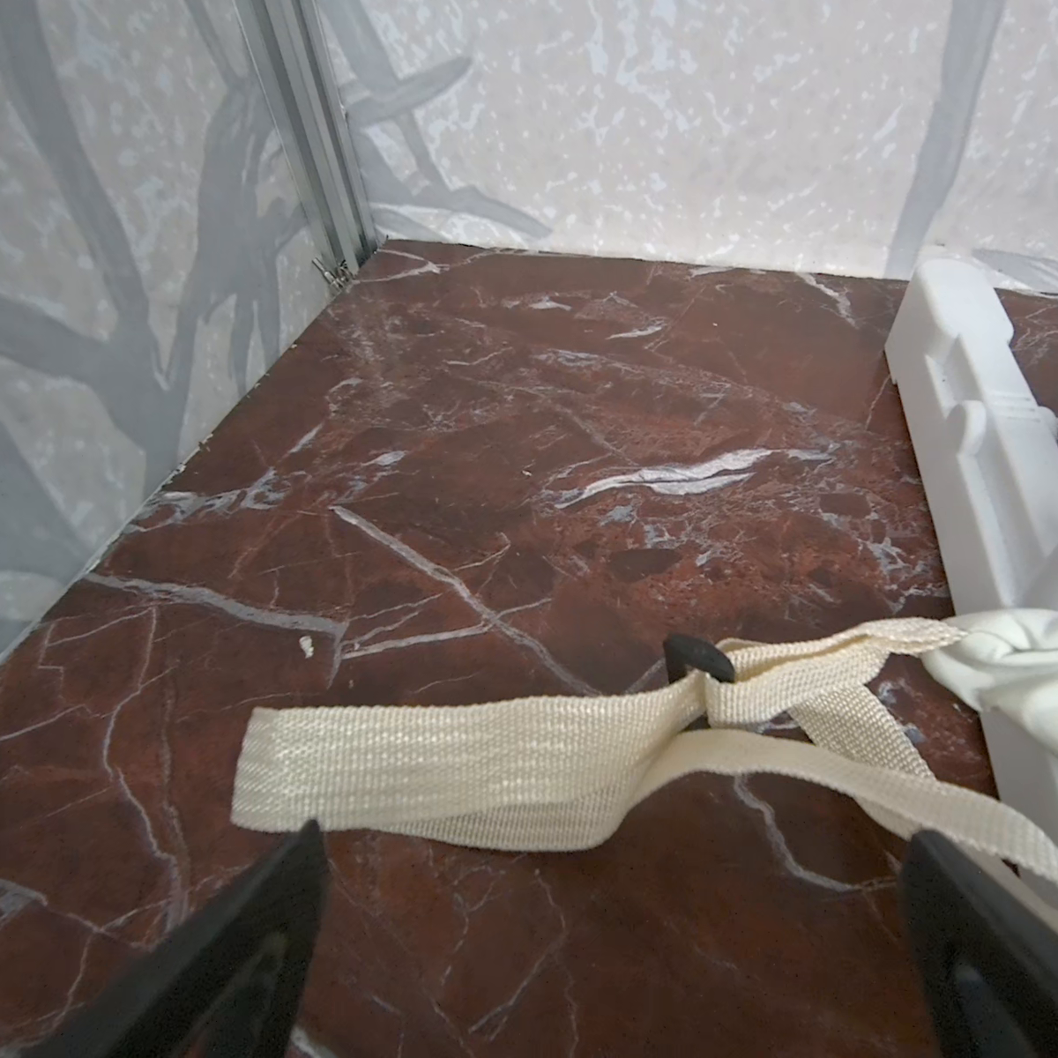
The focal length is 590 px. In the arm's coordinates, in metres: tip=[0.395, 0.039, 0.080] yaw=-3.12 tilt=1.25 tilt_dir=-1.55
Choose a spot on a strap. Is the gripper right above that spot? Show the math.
Strap: at (524, 773)
Spot straight below the gripper: (613, 961)
Error right in the picture: about -0.025 m
Error up in the picture: about 0.040 m
Picture right, in the arm's axes = (cos(yaw), sin(yaw)) = (cos(-3.12), sin(-3.12)) = (-1.000, -0.022)
Picture up, in the arm's axes = (-sin(yaw), cos(yaw)) = (0.022, -1.000)
Move = error right * picture right + error up * picture up = -0.025 * (-1.000, -0.022) + 0.040 * (0.022, -1.000) = (0.026, -0.039) m
Goal = tip + move = (0.395, 0.039) + (0.026, -0.039) = (0.421, 0.000) m
Length of the move = sqrt(0.026^2 + (-0.039)^2) = 0.047 m
Lined up (within 0.02 m)? 0.047 >= 0.02, so no
